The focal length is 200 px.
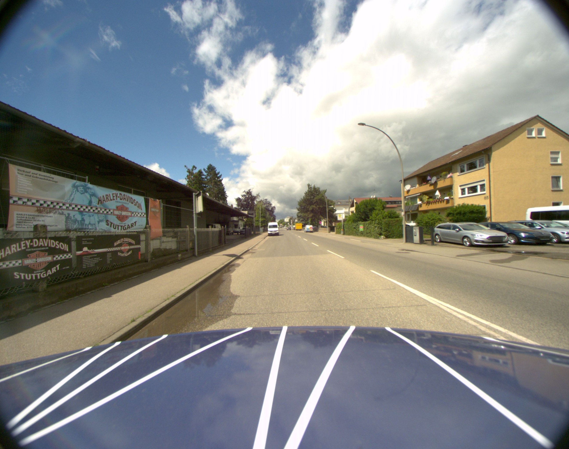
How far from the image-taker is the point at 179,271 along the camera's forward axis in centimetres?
751

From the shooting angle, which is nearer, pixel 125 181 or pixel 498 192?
pixel 125 181

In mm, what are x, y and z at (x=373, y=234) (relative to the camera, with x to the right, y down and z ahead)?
(9678, 832, 21895)

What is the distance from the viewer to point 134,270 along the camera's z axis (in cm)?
629

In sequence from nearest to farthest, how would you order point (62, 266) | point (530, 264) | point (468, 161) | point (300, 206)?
point (62, 266), point (530, 264), point (468, 161), point (300, 206)

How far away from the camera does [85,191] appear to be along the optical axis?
5.72 meters

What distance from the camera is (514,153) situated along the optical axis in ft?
67.8

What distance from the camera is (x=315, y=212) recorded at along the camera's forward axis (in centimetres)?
5229

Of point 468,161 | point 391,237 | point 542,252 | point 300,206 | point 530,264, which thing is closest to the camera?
point 530,264

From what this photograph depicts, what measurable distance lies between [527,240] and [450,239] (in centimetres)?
350

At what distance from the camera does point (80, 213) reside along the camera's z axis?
18.3 feet

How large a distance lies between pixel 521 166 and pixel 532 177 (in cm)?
169

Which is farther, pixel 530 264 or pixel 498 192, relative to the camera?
pixel 498 192

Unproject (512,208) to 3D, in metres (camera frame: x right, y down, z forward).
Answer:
(23.52, -1.87, 20.68)

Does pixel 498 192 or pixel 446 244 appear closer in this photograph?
pixel 446 244

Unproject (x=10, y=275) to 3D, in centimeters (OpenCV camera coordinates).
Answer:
(-454, 80, 330)

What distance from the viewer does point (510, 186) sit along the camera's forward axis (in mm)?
20659

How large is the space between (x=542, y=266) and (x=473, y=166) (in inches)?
963

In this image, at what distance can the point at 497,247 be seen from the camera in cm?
1203

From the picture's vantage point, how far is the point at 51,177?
489 cm

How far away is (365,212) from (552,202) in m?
18.5

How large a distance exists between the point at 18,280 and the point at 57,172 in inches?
334

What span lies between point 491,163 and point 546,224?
9.88 m
